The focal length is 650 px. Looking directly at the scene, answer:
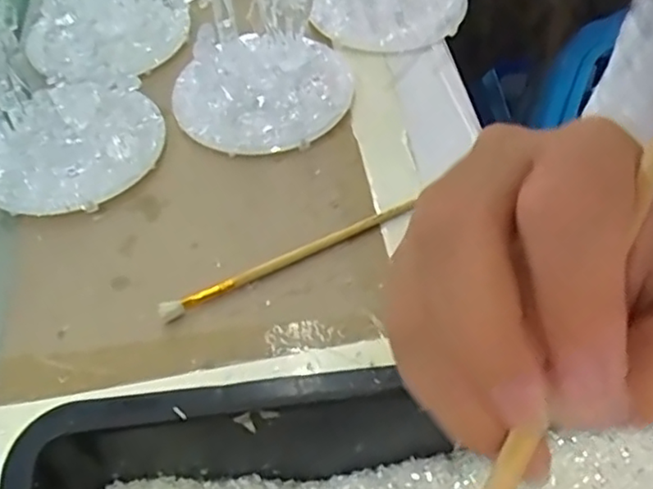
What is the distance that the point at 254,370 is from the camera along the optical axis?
0.349m

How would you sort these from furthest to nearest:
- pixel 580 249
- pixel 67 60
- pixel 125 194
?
1. pixel 67 60
2. pixel 125 194
3. pixel 580 249

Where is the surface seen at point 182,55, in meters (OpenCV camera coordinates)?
(-0.114, -0.150, 0.518)

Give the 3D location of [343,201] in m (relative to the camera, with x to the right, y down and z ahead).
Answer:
(0.011, -0.028, 0.419)

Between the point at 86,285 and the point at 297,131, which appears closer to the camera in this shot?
the point at 86,285

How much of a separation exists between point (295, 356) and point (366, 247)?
8.2 cm

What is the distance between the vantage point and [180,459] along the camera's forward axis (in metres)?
0.272

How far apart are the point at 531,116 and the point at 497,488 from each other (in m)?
1.001

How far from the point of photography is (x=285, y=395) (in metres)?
0.241

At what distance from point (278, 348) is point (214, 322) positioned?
0.041 m

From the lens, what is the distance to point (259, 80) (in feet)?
1.495

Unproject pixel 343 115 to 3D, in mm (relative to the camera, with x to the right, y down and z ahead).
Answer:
(12, -91, 460)

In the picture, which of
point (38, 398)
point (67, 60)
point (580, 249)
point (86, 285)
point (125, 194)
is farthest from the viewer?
point (67, 60)

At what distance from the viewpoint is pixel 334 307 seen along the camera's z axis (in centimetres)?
36.9

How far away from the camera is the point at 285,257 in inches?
15.15

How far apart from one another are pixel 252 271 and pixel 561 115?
82.3 centimetres

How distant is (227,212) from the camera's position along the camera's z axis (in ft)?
1.385

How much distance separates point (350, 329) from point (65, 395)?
0.516ft

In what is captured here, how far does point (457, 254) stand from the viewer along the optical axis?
0.449ft

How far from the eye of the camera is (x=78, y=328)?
0.370m

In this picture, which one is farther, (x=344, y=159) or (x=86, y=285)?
(x=344, y=159)

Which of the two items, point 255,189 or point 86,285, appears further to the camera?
point 255,189

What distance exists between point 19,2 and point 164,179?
0.923ft
